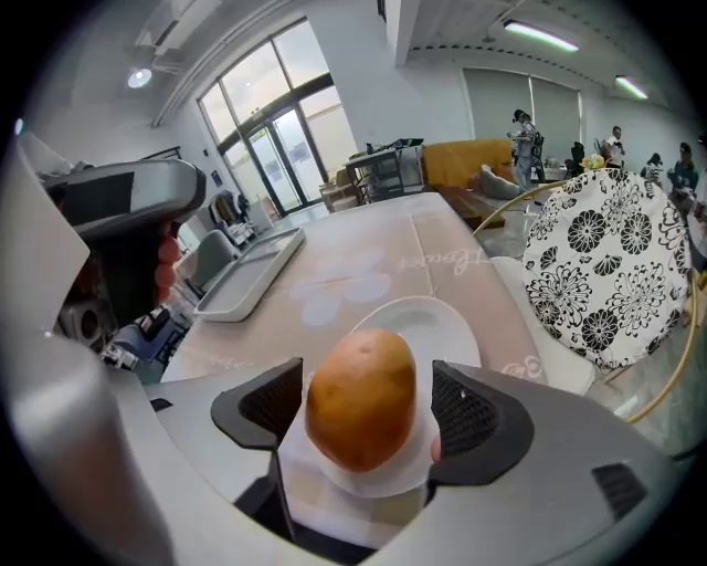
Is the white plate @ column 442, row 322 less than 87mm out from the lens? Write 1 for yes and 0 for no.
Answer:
0
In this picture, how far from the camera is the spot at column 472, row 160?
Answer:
2385mm or so.
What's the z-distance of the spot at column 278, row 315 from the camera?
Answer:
About 234mm.
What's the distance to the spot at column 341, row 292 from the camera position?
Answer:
Roughly 231mm.
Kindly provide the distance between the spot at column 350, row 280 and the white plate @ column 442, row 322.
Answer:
~141mm
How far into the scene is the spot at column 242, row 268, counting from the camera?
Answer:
415mm.
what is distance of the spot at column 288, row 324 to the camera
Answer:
That's 215mm.
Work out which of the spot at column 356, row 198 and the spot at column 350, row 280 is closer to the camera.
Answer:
The closer one is the spot at column 350, row 280.
